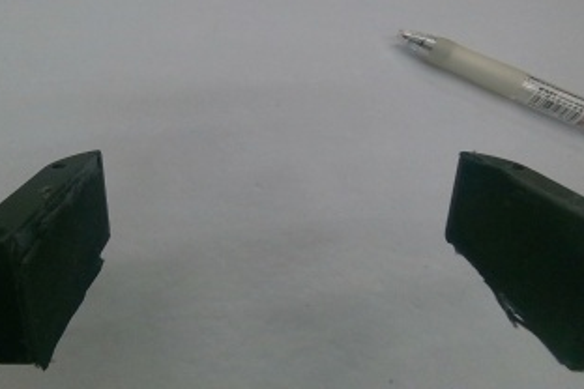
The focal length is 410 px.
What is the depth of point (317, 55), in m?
0.179
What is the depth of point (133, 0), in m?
0.188
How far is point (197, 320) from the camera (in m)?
0.114
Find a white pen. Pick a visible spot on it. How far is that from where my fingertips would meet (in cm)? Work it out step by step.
Where the fingertips would meet: pixel (270, 191), depth ~ 11.4 cm
White pen: pixel (508, 81), depth ~ 16.9 cm
Forward = object depth - fingertip depth = 16.9 - 11.4 = 5.5 cm
Right of the fingertips ~ 10.5 cm
Down from the fingertips ~ -4.2 cm
Distance = sqrt(forward**2 + right**2 + down**2) = sqrt(5.5**2 + 10.5**2 + (-4.2)**2) = 12.6 cm
